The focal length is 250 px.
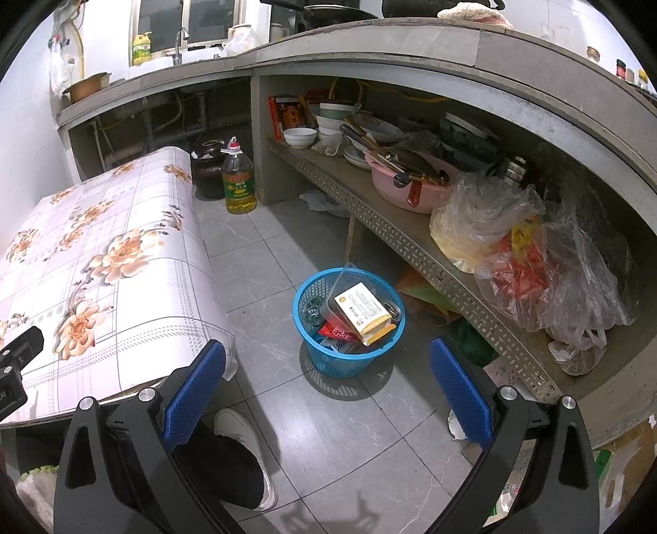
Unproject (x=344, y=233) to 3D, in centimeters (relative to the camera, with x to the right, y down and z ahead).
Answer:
(8.3, -16.9, 109.8)

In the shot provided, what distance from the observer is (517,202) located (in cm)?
32.1

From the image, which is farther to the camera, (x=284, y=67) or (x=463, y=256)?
(x=284, y=67)

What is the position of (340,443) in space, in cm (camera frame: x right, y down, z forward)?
(3.6, 42.0, 51.5)

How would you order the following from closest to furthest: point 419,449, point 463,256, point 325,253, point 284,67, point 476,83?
point 476,83, point 463,256, point 419,449, point 284,67, point 325,253

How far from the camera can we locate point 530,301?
0.963 feet

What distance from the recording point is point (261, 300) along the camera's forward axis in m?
0.82

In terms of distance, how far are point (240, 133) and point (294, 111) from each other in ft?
2.30

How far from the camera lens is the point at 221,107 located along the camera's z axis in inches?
46.79

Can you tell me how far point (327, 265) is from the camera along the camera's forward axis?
0.95 meters

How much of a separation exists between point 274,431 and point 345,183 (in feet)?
2.21

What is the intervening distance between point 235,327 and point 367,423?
0.48m

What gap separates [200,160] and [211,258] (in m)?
0.55

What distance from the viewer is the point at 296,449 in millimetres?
497

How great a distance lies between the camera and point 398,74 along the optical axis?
1.021ft

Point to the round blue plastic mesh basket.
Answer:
[349,357]

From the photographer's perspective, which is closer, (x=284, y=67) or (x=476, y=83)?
(x=476, y=83)

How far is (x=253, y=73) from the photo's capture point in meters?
0.81
